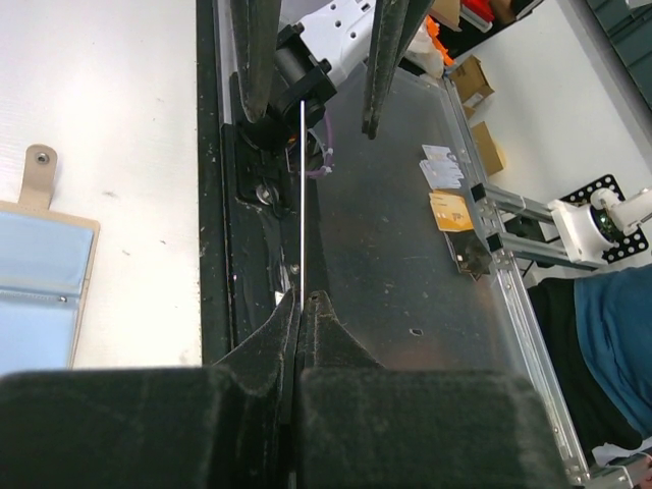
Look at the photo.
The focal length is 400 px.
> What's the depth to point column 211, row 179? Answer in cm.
Around 45.9 cm.
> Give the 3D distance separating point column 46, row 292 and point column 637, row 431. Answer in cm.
Around 107.2 cm.
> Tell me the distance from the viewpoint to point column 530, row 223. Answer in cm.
Around 90.2 cm.
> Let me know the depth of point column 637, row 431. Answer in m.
Around 0.829 m.
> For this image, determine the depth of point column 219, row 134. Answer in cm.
Around 49.1 cm.
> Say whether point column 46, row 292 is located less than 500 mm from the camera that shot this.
Yep.
